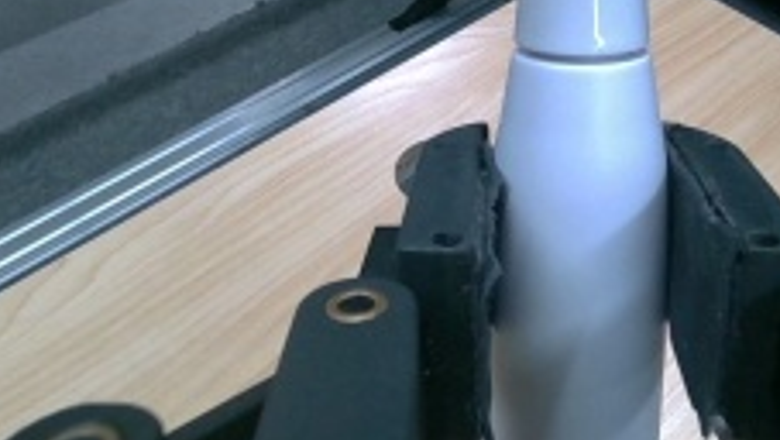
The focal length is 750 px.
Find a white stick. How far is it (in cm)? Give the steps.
Position in the image: (582, 142)
Edge pixels: (499, 143), (660, 146)
Size in the image = sqrt((660 - 499)**2 + (146 - 143)**2) = 161 px
True size ~ 2.0 cm
Depth = focal length * true size / size in the image = 750 * 2.0 / 161 = 9.3 cm
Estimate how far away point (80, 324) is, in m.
0.35
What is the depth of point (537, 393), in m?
0.10
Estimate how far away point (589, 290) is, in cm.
9.3
